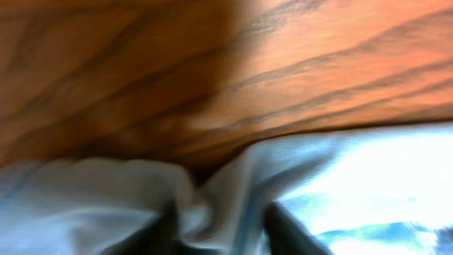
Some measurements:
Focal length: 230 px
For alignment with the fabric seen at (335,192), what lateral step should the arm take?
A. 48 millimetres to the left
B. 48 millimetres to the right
B

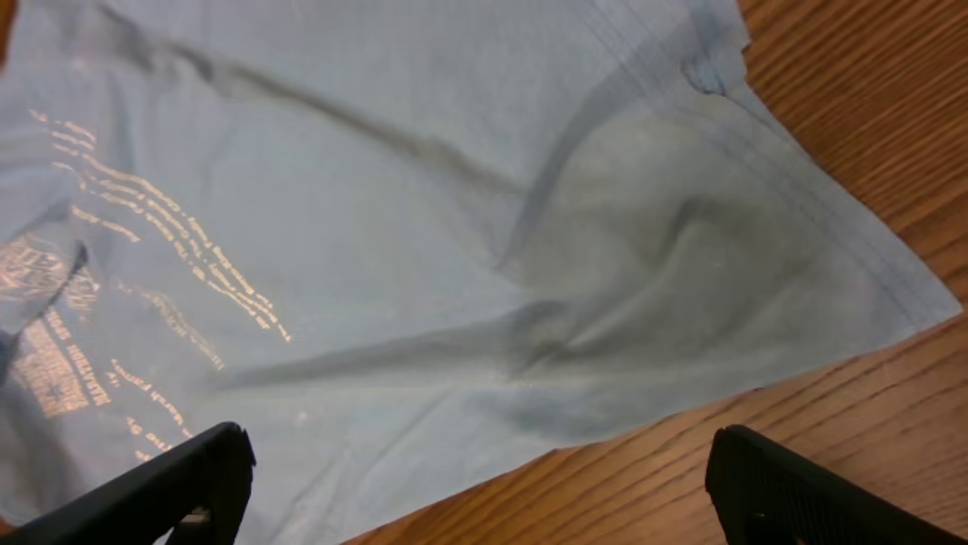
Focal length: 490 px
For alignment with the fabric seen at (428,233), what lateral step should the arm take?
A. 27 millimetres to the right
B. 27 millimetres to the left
B

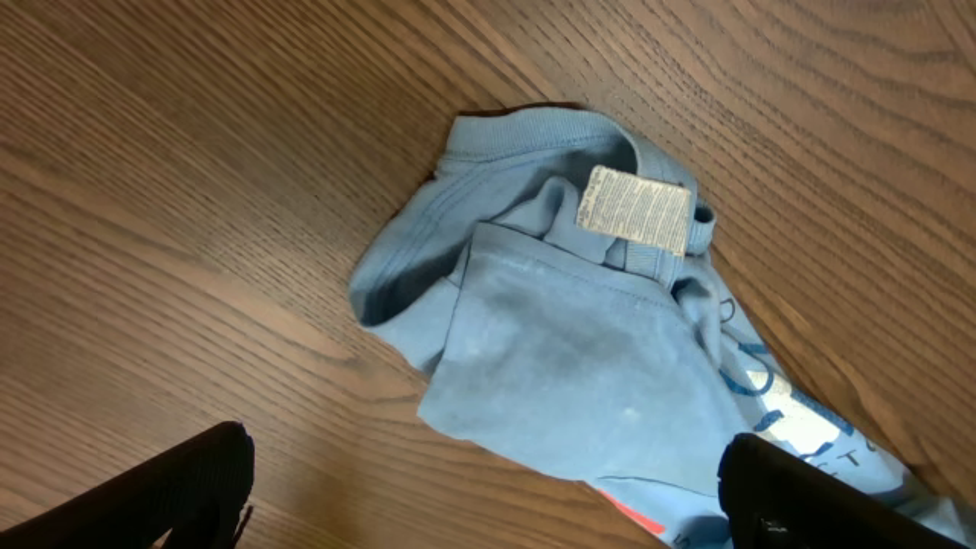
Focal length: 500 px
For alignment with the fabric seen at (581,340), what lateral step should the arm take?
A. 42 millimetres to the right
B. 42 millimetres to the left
A

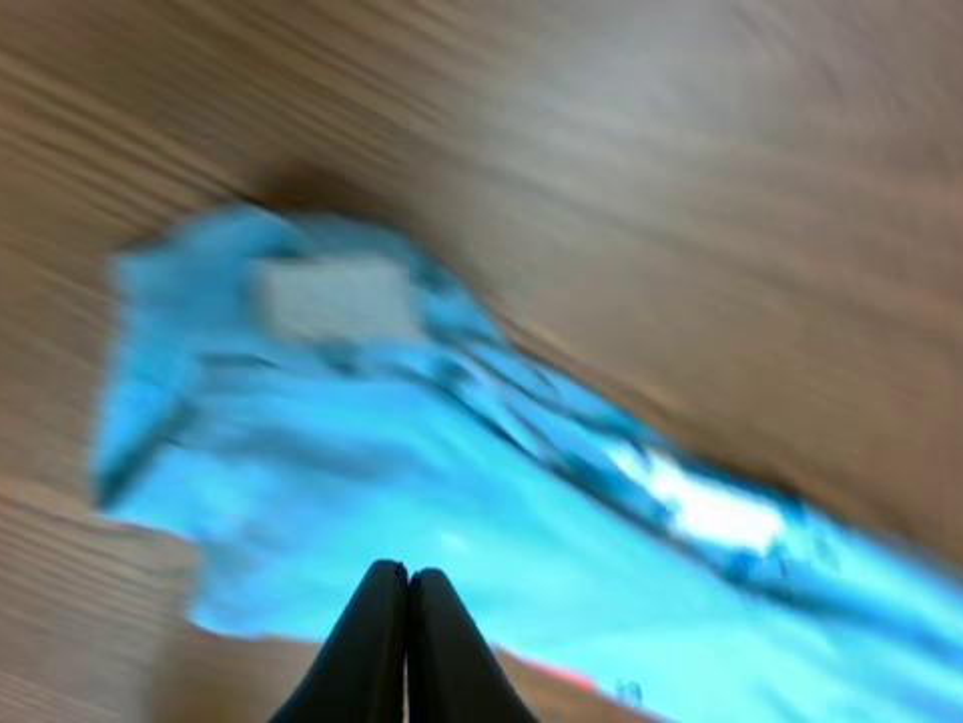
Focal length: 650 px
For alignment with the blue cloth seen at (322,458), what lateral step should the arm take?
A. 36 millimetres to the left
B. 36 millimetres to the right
A

